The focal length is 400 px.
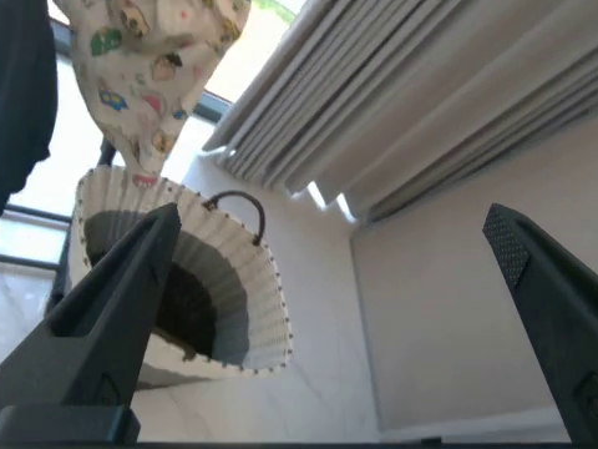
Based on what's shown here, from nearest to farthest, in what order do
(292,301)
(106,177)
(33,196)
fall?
(106,177), (33,196), (292,301)

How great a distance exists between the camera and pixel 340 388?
2.05m

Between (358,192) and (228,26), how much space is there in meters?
2.01

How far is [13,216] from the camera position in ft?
4.48

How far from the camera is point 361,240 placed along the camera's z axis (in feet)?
8.62

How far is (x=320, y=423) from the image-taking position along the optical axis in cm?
189.3

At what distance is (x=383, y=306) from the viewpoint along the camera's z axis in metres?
2.37

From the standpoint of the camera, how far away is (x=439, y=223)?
2280 mm

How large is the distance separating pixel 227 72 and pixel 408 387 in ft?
6.33

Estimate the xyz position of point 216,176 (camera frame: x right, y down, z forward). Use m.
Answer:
(-0.455, -0.264, 2.216)

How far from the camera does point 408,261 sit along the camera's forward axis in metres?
2.35

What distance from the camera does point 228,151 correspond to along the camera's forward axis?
2.24m

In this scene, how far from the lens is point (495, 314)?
1894mm

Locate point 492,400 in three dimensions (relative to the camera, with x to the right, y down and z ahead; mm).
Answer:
(863, 785, 1783)

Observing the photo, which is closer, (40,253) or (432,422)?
(40,253)

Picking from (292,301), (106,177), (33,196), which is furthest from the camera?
(292,301)

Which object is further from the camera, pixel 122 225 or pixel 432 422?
pixel 432 422

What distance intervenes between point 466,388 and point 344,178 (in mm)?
1397

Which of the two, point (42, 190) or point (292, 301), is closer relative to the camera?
point (42, 190)

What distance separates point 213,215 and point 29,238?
700mm

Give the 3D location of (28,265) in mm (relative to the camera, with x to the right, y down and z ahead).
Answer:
(-893, 133, 1316)

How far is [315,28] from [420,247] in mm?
1294

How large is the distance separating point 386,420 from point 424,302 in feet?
2.16
